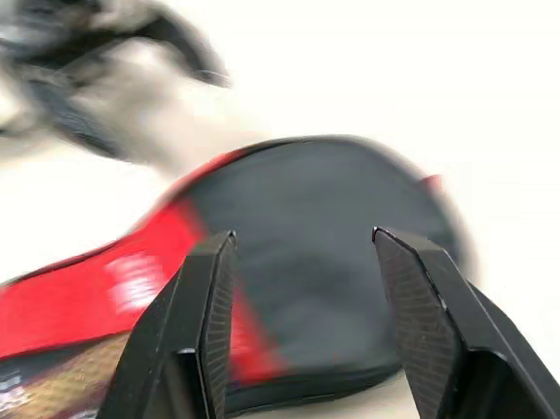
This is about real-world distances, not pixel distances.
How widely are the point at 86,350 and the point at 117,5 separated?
0.200 metres

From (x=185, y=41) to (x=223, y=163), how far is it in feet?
0.274

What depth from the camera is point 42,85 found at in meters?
0.205

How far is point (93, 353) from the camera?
0.190m

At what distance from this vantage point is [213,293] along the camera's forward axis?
0.072 metres

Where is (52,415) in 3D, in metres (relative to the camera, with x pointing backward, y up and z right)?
(-0.176, -0.098, -0.108)

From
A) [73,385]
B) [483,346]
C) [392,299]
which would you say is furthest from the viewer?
[73,385]

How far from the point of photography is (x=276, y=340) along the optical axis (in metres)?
0.197

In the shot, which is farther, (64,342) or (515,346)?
(64,342)

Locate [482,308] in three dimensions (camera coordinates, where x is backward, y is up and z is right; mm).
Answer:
(-68, -17, 36)

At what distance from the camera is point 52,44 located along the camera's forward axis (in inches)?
8.14

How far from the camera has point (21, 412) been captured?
0.176 m

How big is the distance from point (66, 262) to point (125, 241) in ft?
0.117

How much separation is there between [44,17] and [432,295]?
24.1 centimetres

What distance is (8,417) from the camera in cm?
17.5

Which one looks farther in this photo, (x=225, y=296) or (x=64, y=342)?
(x=64, y=342)

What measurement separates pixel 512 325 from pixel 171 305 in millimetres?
60

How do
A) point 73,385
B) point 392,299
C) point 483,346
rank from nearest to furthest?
point 483,346 < point 392,299 < point 73,385

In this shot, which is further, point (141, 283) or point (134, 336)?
point (141, 283)

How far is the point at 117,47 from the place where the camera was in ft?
0.773

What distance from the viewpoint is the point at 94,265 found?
0.216 metres

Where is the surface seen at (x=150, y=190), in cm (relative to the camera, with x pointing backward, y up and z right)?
(-27.3, 1.4, -9.3)
